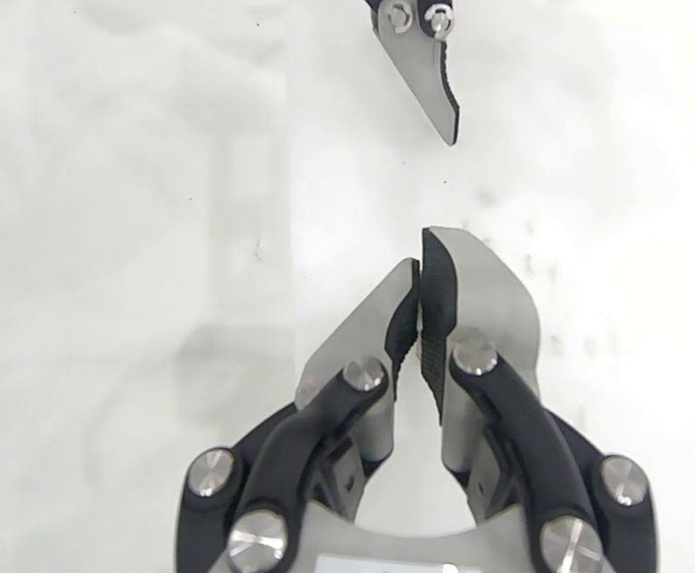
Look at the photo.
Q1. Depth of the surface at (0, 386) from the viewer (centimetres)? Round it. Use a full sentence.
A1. The surface at (0, 386) appears at a camera distance of 18 centimetres.

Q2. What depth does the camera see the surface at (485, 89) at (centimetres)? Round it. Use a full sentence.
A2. The distance from the camera to the surface at (485, 89) is 19 centimetres.

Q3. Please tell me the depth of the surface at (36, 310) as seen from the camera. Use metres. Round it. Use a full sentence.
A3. The camera sees the surface at (36, 310) at a depth of 0.19 metres.

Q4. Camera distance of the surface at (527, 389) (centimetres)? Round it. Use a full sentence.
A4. Measured from the camera, the surface at (527, 389) is 7 centimetres away.

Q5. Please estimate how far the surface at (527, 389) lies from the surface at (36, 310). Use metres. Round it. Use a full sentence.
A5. The actual distance between the surface at (527, 389) and the surface at (36, 310) is close to 0.19 metres.

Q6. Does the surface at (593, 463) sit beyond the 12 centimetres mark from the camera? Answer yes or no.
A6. No

